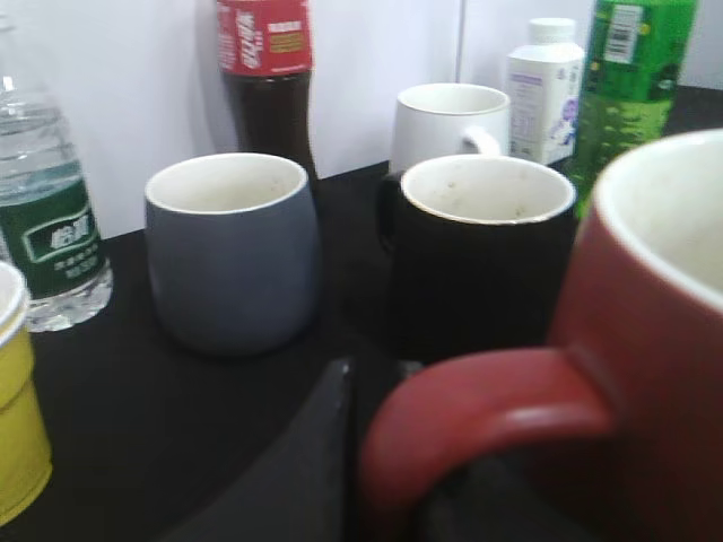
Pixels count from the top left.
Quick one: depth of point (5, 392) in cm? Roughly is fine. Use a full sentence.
The estimated depth of point (5, 392) from the camera is 18 cm.

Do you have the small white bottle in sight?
yes

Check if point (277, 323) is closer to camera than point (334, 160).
yes

